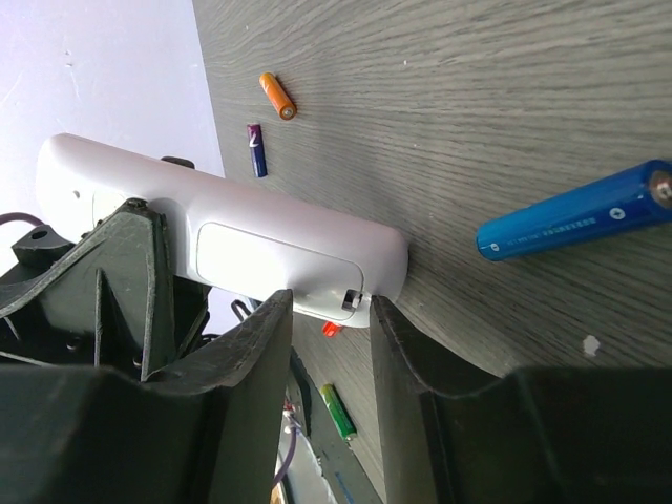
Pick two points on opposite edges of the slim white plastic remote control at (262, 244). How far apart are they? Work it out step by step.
Real size ≈ 13.7 cm
Edges: (38, 178), (401, 286)
Apparent size = √((401 − 38)² + (286 − 178)²) = 379 px
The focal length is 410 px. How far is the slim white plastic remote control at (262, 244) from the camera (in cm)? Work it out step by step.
Distance from the camera = focal length × real size / apparent size = 410 × 13.7 / 379 = 14.8 cm
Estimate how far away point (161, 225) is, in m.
0.138
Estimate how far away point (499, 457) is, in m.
0.040
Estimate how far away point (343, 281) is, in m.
0.141
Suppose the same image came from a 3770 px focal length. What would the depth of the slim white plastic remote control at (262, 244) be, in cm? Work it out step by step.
Distance from the camera = focal length × real size / apparent size = 3770 × 13.7 / 379 = 136.3 cm
